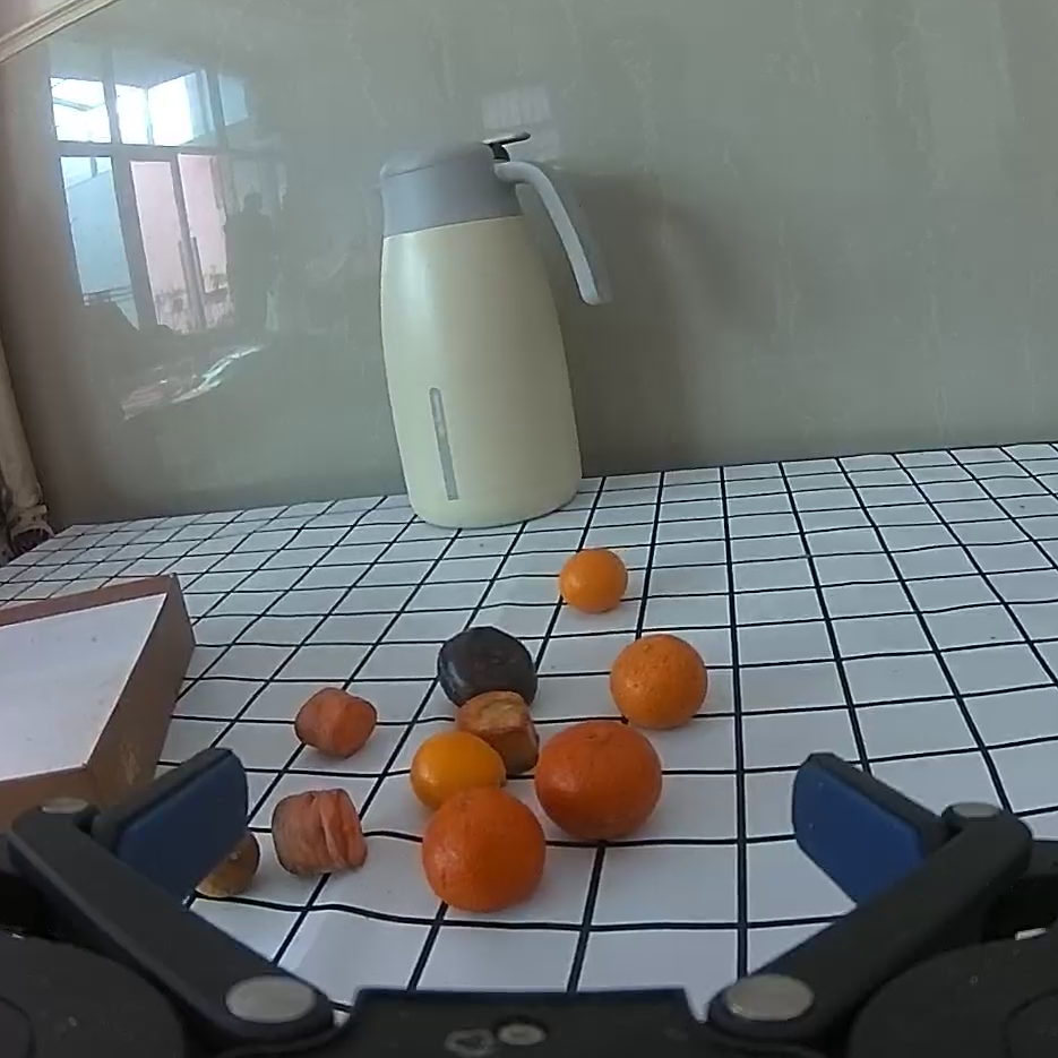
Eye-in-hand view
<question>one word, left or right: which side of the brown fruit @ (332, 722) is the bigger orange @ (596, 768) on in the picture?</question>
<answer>right</answer>
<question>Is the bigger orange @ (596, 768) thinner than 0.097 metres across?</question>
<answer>yep</answer>
